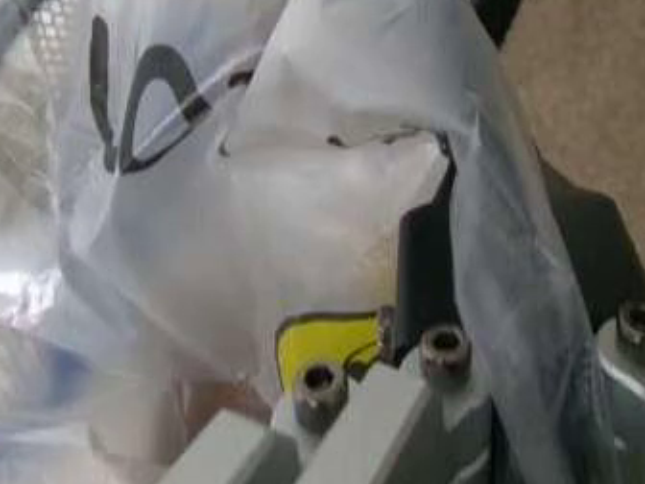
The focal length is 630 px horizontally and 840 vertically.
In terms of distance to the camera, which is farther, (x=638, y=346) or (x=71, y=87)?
(x=71, y=87)

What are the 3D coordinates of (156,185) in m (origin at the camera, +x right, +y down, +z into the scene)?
(-0.039, -0.011, 0.158)

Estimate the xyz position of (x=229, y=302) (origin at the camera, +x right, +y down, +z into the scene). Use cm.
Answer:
(-2.4, 1.2, 17.6)

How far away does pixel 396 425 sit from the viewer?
0.249 ft

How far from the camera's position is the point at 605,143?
445 millimetres

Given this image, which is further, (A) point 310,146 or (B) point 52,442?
(B) point 52,442

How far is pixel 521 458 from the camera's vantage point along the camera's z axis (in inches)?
3.47

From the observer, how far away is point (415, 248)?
0.365 feet

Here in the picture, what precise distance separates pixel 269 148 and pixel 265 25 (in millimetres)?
20

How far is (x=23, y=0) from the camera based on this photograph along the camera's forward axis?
171 mm

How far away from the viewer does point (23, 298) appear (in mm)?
191

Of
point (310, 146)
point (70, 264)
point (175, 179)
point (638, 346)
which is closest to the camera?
point (638, 346)

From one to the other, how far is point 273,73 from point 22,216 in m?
0.102

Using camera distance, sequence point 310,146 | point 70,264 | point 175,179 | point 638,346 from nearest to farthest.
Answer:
point 638,346
point 310,146
point 175,179
point 70,264

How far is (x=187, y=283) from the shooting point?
0.173 meters

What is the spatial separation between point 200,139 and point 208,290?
0.038 meters

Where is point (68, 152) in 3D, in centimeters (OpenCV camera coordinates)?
(-6.6, -1.8, 17.6)

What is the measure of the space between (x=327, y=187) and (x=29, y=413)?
111mm

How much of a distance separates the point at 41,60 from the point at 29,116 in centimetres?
1.4

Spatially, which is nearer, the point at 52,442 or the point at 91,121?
the point at 91,121

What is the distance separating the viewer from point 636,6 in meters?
0.425

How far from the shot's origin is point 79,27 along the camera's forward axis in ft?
0.536
